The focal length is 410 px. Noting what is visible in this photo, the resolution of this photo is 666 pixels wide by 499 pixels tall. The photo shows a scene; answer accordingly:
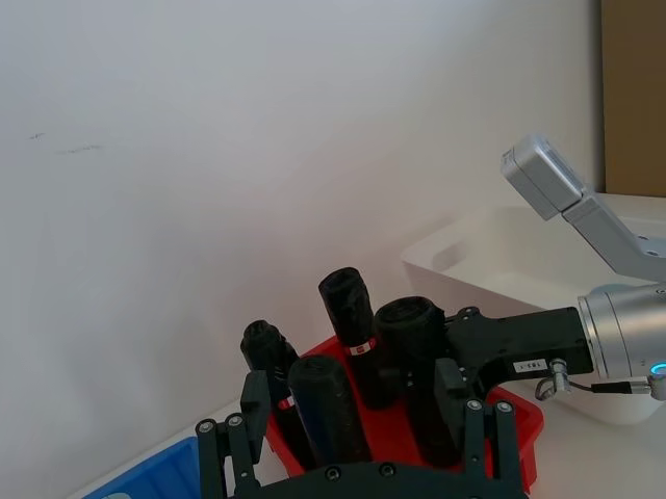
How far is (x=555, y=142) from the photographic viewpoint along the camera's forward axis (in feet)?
2.56

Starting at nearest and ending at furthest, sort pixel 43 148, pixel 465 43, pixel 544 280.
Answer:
1. pixel 43 148
2. pixel 544 280
3. pixel 465 43

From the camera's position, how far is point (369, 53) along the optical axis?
0.55m

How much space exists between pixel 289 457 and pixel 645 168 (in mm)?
824

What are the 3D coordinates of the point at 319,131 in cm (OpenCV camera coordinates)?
(-1.9, -14.7, 53.4)

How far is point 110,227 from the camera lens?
433mm

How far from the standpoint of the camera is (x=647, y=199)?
769 millimetres

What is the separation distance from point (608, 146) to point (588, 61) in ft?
0.56

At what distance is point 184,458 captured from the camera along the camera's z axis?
384 mm

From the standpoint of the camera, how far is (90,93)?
40.4 cm

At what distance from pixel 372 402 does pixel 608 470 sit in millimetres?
214

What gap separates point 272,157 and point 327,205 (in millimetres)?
100

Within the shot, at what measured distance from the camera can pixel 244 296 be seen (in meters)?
0.52

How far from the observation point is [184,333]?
0.49 m

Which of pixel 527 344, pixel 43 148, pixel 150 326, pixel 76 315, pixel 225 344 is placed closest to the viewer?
pixel 527 344

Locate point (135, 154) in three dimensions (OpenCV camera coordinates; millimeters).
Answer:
(-211, -95, 433)

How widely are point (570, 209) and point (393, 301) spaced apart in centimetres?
15.1

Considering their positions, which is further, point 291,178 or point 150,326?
point 291,178

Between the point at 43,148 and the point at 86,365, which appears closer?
the point at 43,148

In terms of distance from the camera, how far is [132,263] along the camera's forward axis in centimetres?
44.9

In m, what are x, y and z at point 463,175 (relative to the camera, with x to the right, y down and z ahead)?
(0.212, -0.113, 0.673)

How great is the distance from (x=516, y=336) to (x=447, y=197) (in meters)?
0.40
